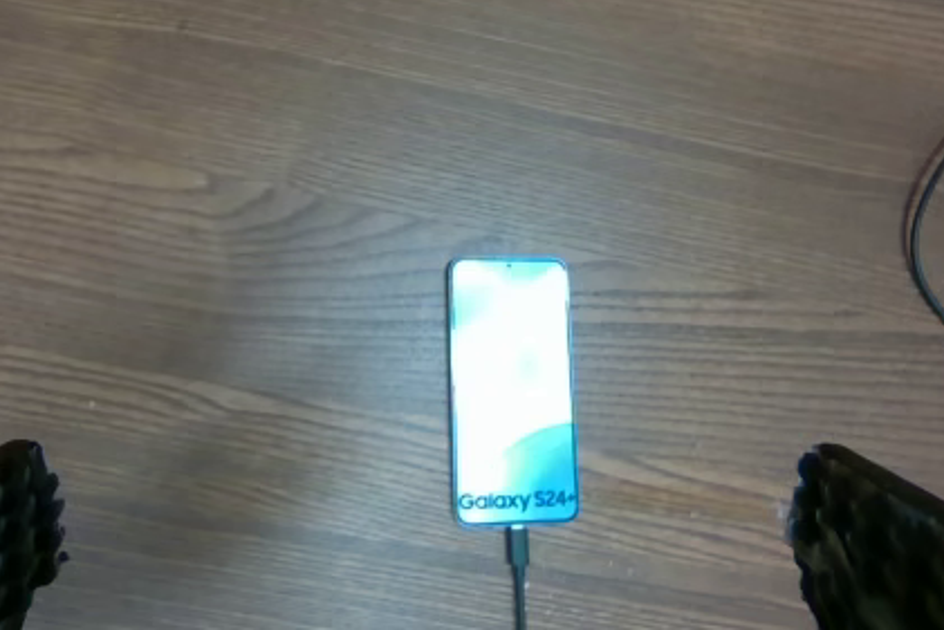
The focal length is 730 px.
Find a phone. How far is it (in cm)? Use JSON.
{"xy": [510, 337], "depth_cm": 44.6}
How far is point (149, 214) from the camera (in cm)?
43.8
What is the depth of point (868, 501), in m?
0.082
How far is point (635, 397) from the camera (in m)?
0.459
